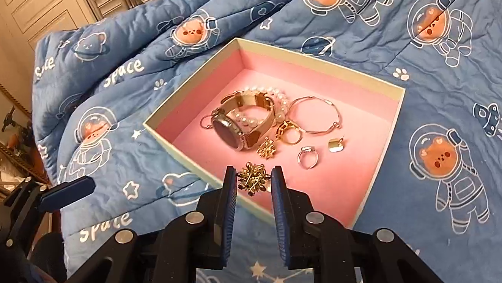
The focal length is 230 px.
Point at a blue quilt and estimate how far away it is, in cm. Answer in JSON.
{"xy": [435, 1], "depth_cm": 19.5}
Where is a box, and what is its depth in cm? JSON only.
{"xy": [338, 186], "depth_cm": 18.5}
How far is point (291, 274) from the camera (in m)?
0.145
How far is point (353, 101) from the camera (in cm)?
22.7
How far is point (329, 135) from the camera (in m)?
0.218
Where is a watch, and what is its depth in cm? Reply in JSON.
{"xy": [226, 128], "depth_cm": 20.7}
